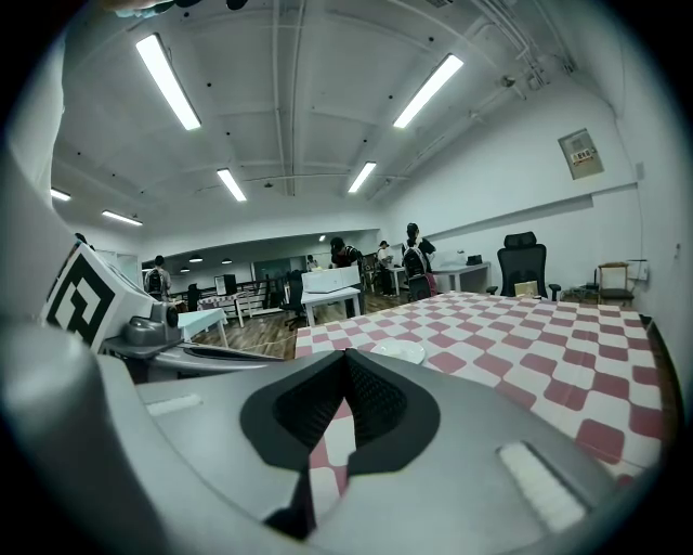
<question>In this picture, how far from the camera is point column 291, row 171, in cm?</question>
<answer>340.6 cm.</answer>
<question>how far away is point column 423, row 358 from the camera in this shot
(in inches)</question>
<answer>14.3 in.</answer>
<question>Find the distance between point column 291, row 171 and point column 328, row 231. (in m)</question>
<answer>1.920 m.</answer>
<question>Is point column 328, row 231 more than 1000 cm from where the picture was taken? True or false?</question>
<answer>False.</answer>
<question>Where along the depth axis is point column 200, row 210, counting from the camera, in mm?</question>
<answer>3574 mm.</answer>
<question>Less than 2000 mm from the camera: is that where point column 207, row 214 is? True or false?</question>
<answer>False.</answer>
